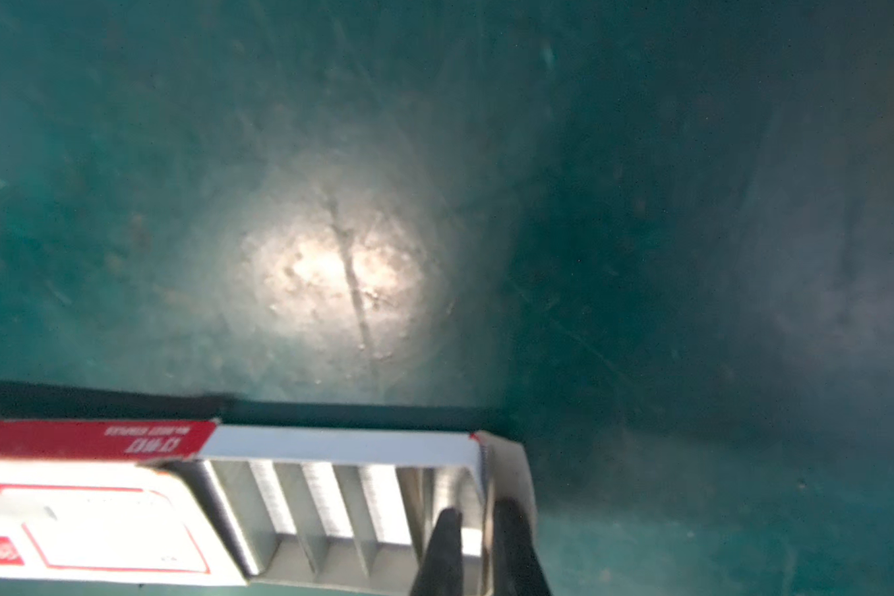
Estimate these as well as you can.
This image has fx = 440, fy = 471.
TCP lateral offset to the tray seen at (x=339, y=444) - left by 1 inch
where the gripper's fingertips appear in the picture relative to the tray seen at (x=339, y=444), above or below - below
